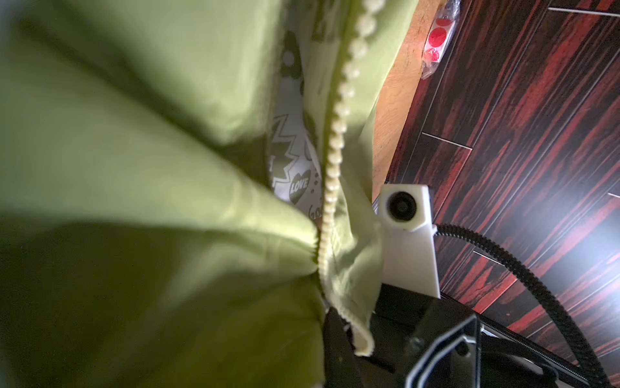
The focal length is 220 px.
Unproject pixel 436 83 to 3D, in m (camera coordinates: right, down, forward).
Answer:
(0.245, -0.227, 0.460)

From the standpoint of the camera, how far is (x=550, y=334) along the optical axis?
55.6 cm

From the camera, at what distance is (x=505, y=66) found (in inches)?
15.64

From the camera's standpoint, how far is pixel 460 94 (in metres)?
0.45

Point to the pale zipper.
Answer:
[335, 141]

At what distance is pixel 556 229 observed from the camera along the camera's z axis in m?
0.46

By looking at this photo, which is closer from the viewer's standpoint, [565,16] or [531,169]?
[565,16]

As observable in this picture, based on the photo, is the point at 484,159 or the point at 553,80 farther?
the point at 484,159

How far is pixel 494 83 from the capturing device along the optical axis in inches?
16.30

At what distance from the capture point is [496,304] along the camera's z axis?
59.9 cm

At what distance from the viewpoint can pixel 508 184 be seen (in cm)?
46.6

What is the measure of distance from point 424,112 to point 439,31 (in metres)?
0.18

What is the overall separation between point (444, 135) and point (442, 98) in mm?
75

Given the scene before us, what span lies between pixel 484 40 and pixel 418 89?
12.6 cm

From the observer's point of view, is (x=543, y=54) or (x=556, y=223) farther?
(x=556, y=223)

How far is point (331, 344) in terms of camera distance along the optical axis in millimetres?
72

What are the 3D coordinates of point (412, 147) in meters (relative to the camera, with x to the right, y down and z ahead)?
(0.227, -0.117, 0.537)

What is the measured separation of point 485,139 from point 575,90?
0.442ft
